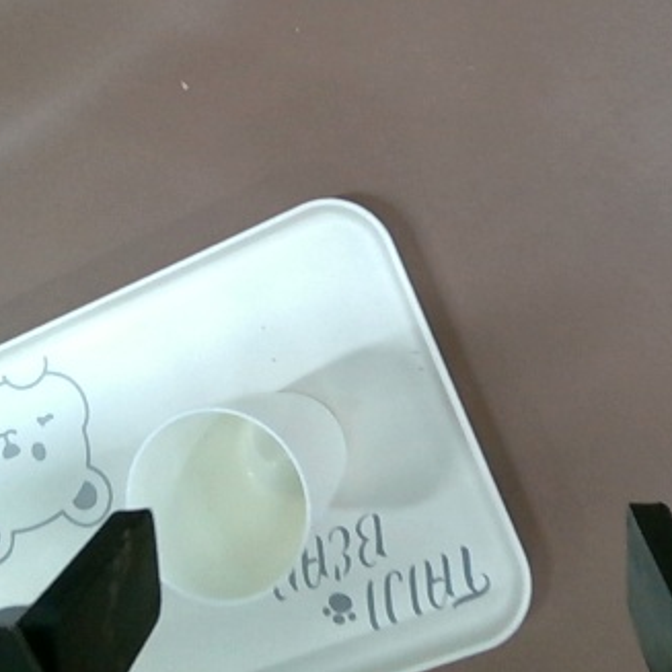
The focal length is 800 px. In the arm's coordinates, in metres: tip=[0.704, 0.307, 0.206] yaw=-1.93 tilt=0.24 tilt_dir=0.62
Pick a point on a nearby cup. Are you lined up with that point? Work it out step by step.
Nearby cup: at (225, 498)
Going straight down, the gripper lands at: (509, 367)
Gap right in the image ≈ -0.139 m
Gap up in the image ≈ -0.065 m
Image right, in the arm's axes = (cos(yaw), sin(yaw)) = (cos(-1.93), sin(-1.93)) = (-0.352, -0.936)
Image up, in the arm's axes = (-sin(yaw), cos(yaw)) = (0.936, -0.352)
Move = gap right · image right + gap up · image up = -0.139 · (-0.352, -0.936) + (-0.065) · (0.936, -0.352) = (-0.012, 0.153) m
New position = tip + move = (0.704, 0.307) + (-0.012, 0.153) = (0.692, 0.460) m
Length of the move = √((-0.012)² + 0.153²) = 0.153 m
Lined up (within 0.02 m)? 0.153 ≥ 0.02, so no
